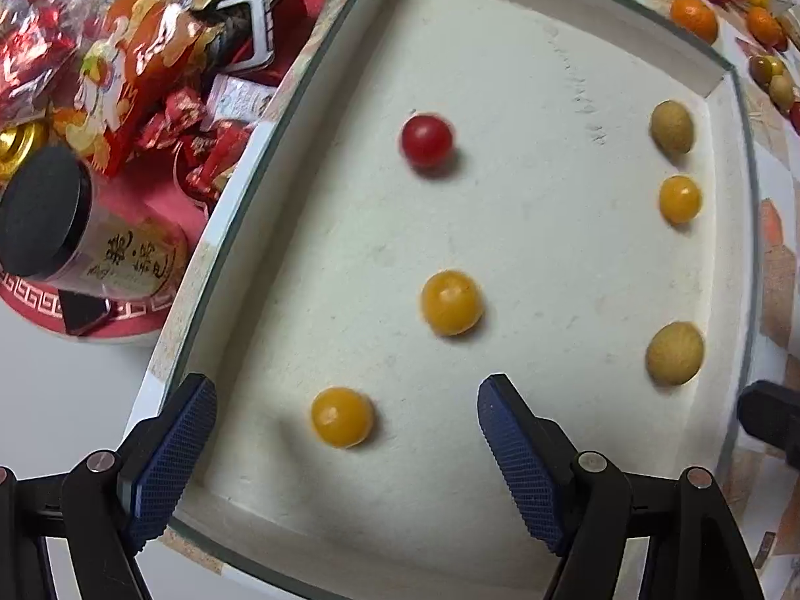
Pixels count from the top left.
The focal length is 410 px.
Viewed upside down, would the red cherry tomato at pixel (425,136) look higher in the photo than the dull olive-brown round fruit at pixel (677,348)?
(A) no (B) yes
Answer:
A
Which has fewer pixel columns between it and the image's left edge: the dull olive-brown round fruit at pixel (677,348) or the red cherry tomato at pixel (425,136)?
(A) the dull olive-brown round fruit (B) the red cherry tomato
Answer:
B
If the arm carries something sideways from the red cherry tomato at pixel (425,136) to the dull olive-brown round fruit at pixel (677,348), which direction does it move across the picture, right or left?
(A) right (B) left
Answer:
A
